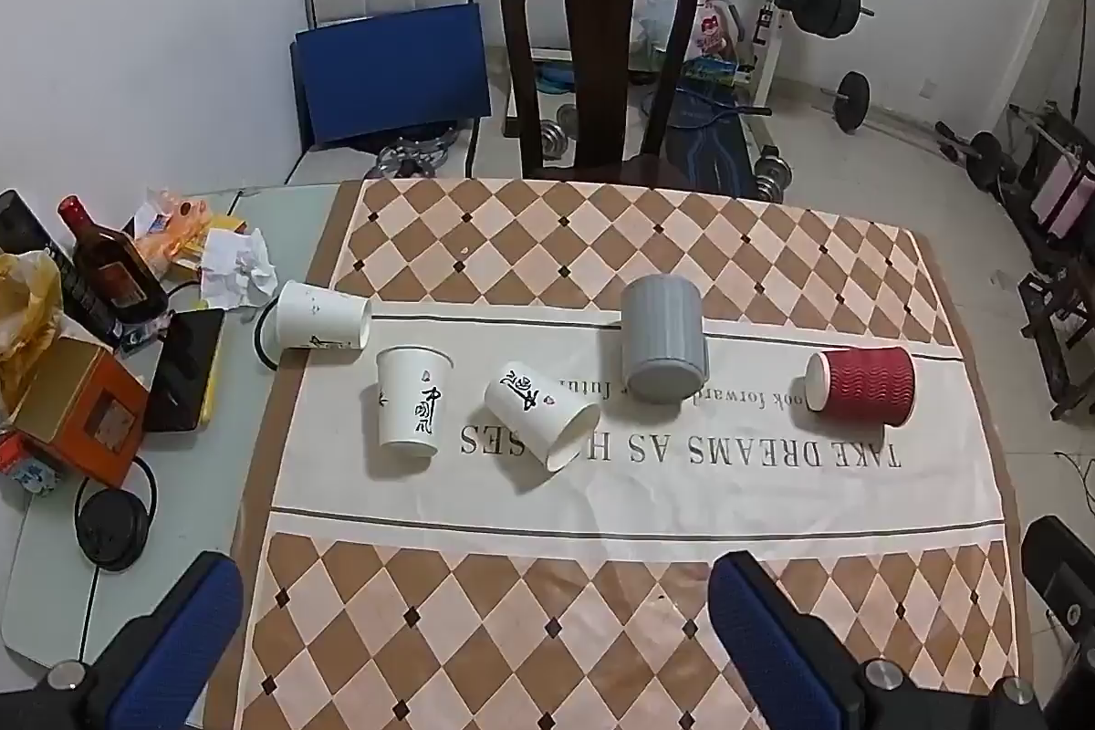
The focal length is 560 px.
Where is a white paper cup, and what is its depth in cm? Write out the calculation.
Pixel: (414, 401)
Opposite edges: (398, 451), (416, 345)
Apparent size = sqrt((416 - 398)**2 + (451 - 345)**2) = 108 px
Actual size ~ 9.9 cm
Depth = focal length * actual size / apparent size = 560 * 9.9 / 108 = 51.3 cm
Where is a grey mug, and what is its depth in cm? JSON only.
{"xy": [663, 338], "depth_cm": 50.0}
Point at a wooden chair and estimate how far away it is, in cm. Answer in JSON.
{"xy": [598, 55], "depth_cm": 101.9}
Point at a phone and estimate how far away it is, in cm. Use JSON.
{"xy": [187, 370], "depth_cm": 58.0}
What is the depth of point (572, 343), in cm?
59.5
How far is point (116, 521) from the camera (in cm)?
49.1
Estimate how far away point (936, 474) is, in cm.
48.5
